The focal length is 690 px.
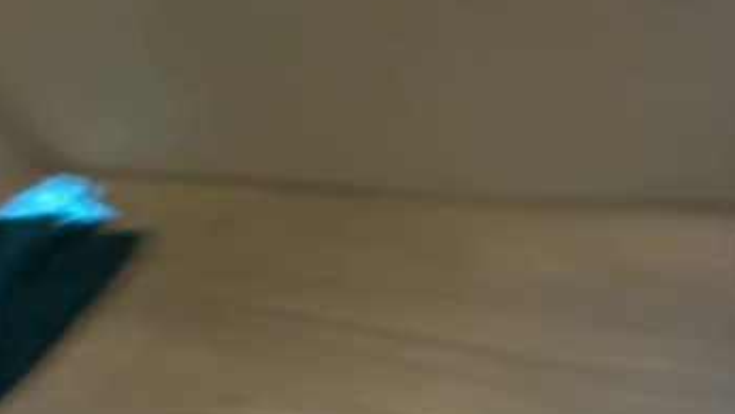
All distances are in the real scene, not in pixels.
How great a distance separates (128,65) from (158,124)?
0.08m

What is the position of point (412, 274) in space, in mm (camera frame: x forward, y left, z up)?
(580, -36, -56)

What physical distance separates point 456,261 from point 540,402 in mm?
159

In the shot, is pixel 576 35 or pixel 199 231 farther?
pixel 199 231

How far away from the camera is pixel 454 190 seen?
639 mm

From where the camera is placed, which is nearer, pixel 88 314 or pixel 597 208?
pixel 597 208

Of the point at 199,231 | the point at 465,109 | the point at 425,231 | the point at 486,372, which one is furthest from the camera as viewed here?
the point at 199,231

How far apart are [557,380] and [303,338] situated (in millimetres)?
201

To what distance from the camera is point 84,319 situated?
0.67 meters

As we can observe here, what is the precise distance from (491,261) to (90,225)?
0.48 meters

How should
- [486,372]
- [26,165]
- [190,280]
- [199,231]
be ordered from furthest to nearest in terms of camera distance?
[26,165] → [199,231] → [190,280] → [486,372]

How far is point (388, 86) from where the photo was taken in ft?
1.92

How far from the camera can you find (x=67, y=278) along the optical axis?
0.70m

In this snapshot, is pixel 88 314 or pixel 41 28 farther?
pixel 41 28

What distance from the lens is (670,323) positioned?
18.40 inches

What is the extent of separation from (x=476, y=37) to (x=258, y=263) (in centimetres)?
29.1

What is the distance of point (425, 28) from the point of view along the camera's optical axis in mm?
526

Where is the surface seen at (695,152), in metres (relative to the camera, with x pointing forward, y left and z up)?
(0.504, -0.225, 0.037)

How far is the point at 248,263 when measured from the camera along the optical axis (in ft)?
2.17

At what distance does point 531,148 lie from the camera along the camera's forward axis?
0.56 meters

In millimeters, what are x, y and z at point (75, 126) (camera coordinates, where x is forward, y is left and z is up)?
(893, 390, 107)

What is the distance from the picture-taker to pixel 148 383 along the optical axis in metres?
0.56

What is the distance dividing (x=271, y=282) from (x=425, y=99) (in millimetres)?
212
